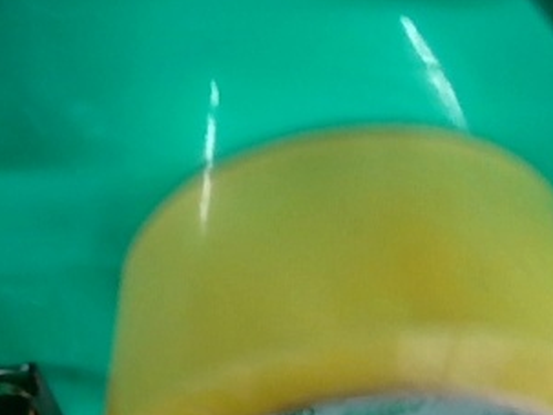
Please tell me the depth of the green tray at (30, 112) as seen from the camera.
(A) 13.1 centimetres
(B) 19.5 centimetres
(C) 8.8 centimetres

A

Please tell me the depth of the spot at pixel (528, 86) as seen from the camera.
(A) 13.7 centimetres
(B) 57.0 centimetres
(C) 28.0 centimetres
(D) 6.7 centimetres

A

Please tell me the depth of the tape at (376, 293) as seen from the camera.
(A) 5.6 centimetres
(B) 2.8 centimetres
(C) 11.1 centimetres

C

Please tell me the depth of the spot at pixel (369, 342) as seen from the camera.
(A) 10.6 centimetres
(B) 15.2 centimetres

A

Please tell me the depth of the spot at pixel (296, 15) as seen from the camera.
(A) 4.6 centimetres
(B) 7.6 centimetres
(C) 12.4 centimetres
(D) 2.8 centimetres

C

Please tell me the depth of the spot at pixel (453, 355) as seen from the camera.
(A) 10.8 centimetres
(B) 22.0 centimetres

A

